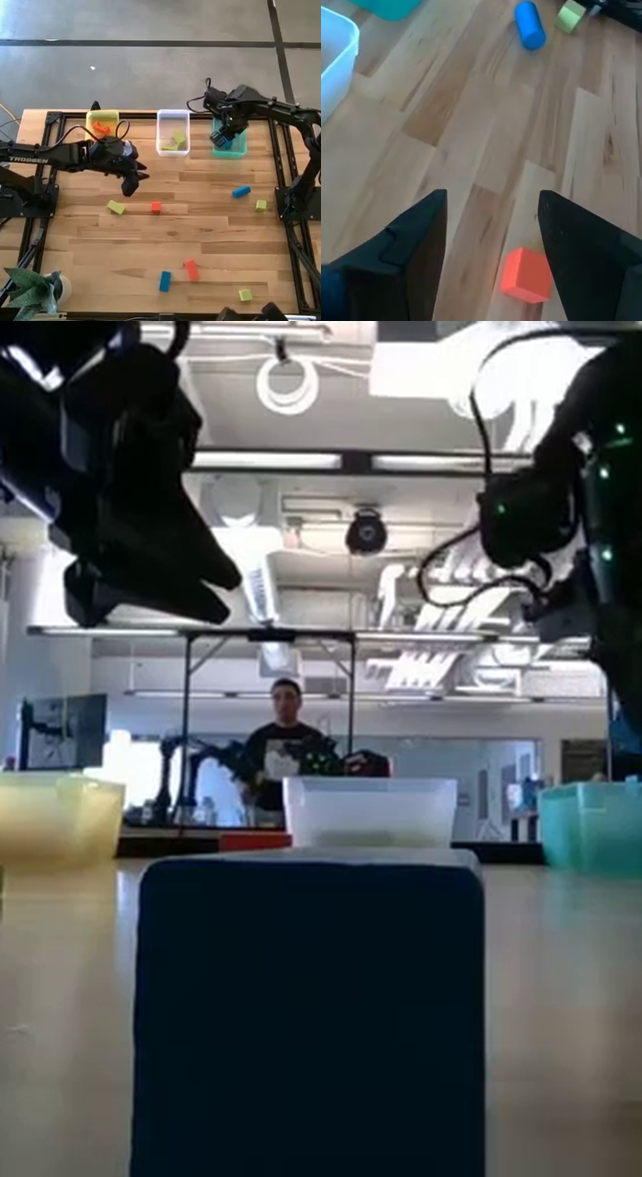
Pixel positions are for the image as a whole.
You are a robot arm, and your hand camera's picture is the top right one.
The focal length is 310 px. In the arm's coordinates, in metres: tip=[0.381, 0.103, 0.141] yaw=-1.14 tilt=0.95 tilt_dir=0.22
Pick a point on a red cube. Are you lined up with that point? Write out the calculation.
Red cube: pixel (526, 274)
Where the gripper would land, going straight down: (430, 283)
Gap right in the picture ≈ 0.069 m
Gap up in the picture ≈ 0.005 m
Picture right, in the arm's axes = (cos(yaw), sin(yaw)) = (cos(-1.14), sin(-1.14)) = (0.418, -0.909)
Picture up, in the arm's axes = (-sin(yaw), cos(yaw)) = (0.909, 0.418)
Move = gap right × picture right + gap up × picture up = 0.069 × (0.418, -0.909) + 0.005 × (0.909, 0.418) = (0.033, -0.061) m
Target = tip + move = (0.381, 0.103) + (0.033, -0.061) = (0.414, 0.042) m
Distance to move = √(0.033² + (-0.061)²) = 0.069 m
Lined up (within 0.02 m)? 0.069 ≥ 0.02, so no
